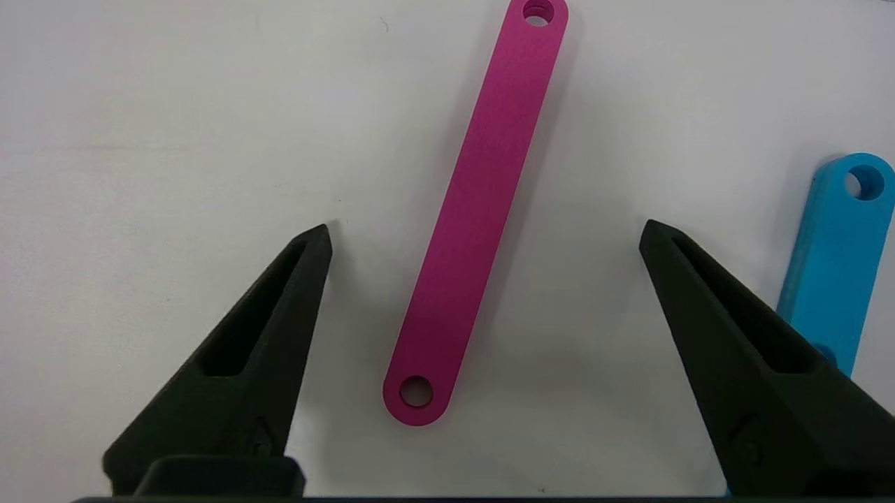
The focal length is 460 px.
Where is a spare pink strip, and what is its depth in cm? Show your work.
Position in the image: (475, 216)
Endpoints: (444, 199), (507, 219)
Span in pixels = sqrt((507 - 444)^2 + (219 - 199)^2) = 66 px
Physical span ≈ 1.8 cm
Distance = focal length * physical span / span in pixels = 460 * 1.8 / 66 = 12.5 cm
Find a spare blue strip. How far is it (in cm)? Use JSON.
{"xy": [835, 258], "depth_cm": 12.0}
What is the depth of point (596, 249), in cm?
13.0
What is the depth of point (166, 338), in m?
0.129
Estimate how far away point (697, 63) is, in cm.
13.6
